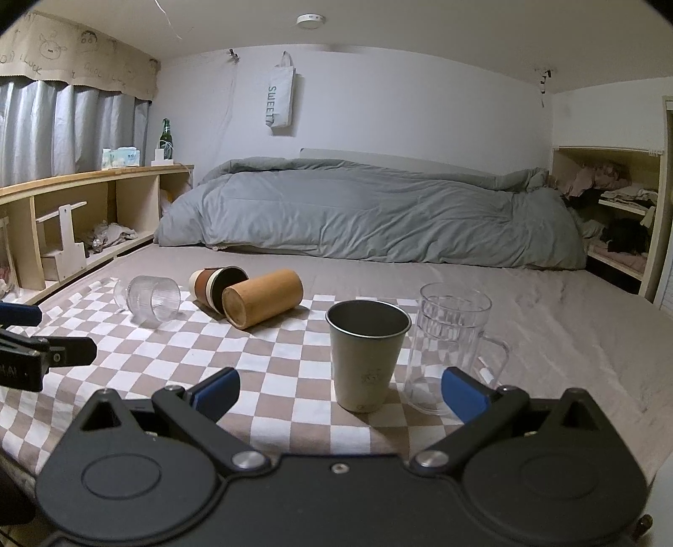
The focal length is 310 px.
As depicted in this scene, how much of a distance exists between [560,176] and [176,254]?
1930 millimetres

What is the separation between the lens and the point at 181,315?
477mm

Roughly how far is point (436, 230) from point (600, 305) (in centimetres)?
68.5

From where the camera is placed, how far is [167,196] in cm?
133.9

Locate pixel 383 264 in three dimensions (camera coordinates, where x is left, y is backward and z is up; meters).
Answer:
(-0.136, -1.080, 0.095)

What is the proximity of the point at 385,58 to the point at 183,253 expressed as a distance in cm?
127.9

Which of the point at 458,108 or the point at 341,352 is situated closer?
the point at 341,352

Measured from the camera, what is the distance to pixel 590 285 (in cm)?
97.9

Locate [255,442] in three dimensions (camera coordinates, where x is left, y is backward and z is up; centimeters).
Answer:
(8.3, -26.3, -14.2)

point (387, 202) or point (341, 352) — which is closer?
point (341, 352)

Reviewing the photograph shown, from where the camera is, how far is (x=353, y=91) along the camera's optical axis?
4.185ft

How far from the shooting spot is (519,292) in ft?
2.922

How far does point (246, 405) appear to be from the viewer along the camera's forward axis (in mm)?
306

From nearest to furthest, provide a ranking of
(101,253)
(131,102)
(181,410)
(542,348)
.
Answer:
(181,410) < (542,348) < (101,253) < (131,102)

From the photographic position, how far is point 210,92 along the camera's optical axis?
1.240 metres

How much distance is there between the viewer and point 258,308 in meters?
0.448

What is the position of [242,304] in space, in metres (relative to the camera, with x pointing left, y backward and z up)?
(0.146, -0.433, -0.017)

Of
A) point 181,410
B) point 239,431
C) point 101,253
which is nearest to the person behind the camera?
point 181,410

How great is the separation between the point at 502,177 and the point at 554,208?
318 millimetres

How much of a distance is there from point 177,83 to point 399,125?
118.5cm

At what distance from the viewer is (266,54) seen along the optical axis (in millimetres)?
1181

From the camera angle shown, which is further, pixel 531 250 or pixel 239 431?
pixel 531 250

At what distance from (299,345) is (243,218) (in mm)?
791
